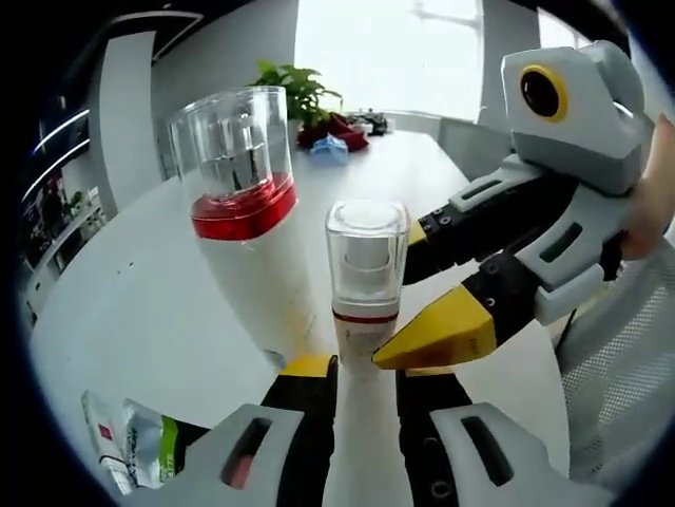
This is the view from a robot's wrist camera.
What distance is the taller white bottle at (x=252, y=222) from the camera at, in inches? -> 2.6 in
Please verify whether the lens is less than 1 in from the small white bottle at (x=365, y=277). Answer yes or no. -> no
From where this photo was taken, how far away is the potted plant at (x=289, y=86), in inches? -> 20.8 in
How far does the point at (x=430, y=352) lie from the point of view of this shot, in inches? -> 3.0 in
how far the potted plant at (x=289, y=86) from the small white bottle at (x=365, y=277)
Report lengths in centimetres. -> 75.8 cm
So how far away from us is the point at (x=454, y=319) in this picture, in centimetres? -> 7.3 cm
